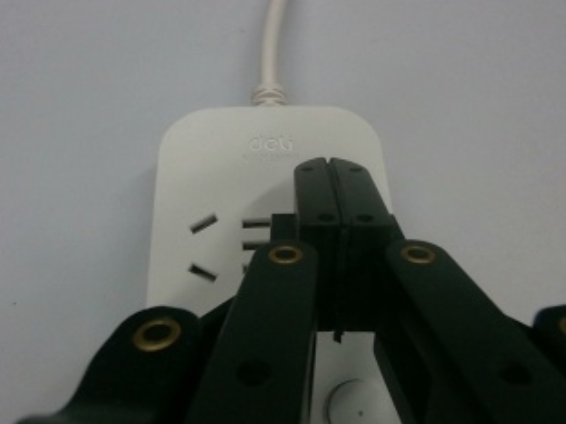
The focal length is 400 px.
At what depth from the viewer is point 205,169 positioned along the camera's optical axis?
0.118m

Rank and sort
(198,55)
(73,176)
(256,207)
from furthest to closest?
(198,55) > (73,176) > (256,207)

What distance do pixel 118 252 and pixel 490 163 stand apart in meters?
0.146

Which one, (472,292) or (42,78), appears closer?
(472,292)

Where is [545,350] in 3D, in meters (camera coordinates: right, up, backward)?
(0.040, -0.021, -0.058)

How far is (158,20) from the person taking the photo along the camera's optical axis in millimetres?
183

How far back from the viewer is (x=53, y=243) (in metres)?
0.140

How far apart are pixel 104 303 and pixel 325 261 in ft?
0.283

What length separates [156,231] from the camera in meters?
0.110

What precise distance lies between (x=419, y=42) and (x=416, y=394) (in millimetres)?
165

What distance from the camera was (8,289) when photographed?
13.3cm

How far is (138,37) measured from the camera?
0.586 ft

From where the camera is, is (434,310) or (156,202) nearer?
(434,310)

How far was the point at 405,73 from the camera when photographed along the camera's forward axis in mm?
173

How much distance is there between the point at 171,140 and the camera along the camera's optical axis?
0.399 feet

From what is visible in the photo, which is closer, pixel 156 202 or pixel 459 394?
pixel 459 394

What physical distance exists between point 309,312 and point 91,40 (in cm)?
17.2

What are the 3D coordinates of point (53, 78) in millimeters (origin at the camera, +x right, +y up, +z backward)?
(-96, 56, -169)

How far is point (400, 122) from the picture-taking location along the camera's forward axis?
0.163 meters

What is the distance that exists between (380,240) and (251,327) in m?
0.033

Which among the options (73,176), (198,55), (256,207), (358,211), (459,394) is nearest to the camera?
(459,394)

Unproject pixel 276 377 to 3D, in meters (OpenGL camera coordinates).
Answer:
(-0.001, -0.022, -0.052)
